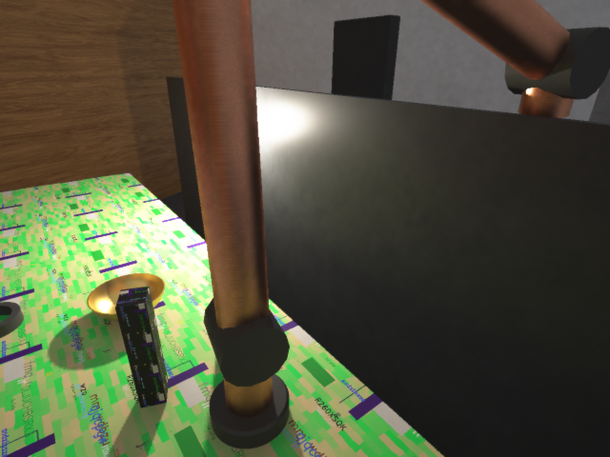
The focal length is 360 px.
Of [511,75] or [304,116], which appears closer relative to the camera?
[511,75]

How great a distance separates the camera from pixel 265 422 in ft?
1.661

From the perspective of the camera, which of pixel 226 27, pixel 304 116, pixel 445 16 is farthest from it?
pixel 304 116

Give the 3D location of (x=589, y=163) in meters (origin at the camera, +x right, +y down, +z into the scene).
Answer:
(0.382, -0.088, 0.487)

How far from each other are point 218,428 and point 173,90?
5.110ft

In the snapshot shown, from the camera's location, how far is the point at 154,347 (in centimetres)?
52.6

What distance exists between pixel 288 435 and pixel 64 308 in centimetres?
57.7

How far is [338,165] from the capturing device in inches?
35.04

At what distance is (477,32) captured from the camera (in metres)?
0.445

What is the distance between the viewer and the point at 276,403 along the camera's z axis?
53.5cm

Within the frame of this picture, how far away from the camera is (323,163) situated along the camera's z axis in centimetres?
93.5

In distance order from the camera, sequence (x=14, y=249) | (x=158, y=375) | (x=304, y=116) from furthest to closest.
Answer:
(x=14, y=249), (x=304, y=116), (x=158, y=375)

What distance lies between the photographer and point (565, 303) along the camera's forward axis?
0.554 m

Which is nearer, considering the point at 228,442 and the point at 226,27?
the point at 226,27

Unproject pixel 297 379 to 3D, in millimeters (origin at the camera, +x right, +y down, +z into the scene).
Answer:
(-12, 258, 619)

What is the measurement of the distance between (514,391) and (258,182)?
0.615 m

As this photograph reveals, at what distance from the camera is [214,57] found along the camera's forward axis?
318 millimetres

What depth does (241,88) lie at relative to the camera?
33.8cm

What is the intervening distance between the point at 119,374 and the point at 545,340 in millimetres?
716

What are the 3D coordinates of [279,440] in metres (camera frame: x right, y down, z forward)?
(-0.036, 0.304, 0.519)

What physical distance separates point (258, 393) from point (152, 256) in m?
0.632

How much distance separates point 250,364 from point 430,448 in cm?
28.8
